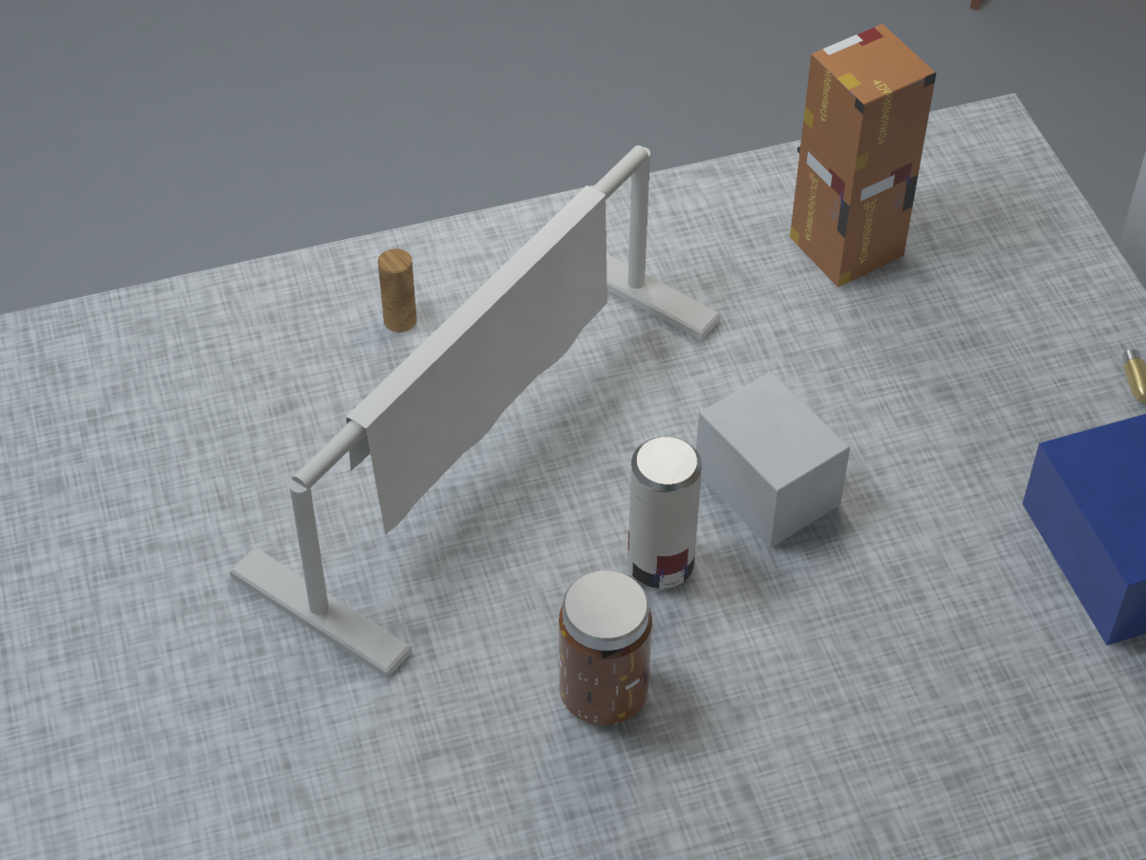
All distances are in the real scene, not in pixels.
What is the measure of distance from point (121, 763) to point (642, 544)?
42.4 centimetres

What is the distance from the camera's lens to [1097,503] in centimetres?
162.2

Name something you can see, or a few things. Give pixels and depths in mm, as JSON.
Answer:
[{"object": "can", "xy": [664, 511], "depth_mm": 1584}, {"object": "cylinder", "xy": [397, 290], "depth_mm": 1796}]

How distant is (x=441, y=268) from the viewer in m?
1.888

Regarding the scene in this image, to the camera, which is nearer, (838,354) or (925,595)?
(925,595)

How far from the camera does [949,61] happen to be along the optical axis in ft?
10.738

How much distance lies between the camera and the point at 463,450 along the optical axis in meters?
1.688

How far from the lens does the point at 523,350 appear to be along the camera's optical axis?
1.702m

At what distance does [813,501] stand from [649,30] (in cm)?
177.3

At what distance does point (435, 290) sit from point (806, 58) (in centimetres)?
155.3

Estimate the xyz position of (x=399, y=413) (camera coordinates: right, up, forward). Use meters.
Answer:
(-0.129, 0.012, 1.576)

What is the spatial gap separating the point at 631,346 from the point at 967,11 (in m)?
1.728

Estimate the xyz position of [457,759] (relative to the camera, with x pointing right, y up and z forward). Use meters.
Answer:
(-0.086, -0.245, 1.570)

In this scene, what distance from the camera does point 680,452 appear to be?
1583 mm

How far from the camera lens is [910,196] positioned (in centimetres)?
183.7

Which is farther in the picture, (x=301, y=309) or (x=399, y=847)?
(x=301, y=309)

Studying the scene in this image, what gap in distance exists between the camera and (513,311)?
5.432 feet

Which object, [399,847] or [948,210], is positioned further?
[948,210]
